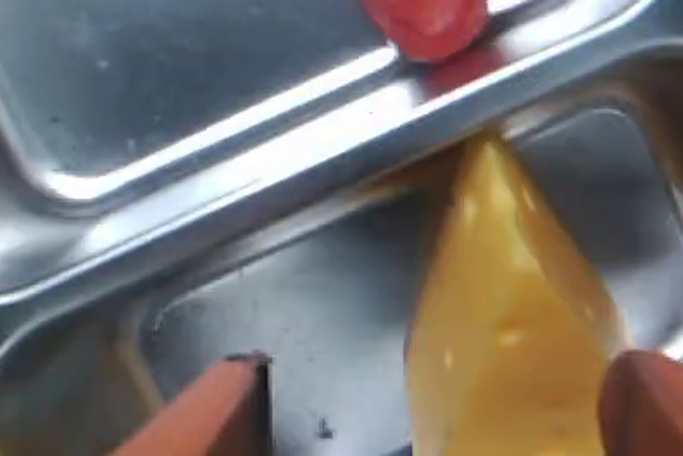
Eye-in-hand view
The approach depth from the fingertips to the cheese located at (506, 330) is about seventeen millimetres.
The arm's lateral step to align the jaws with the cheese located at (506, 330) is nine millimetres right.
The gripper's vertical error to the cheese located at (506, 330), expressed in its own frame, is three millimetres up.
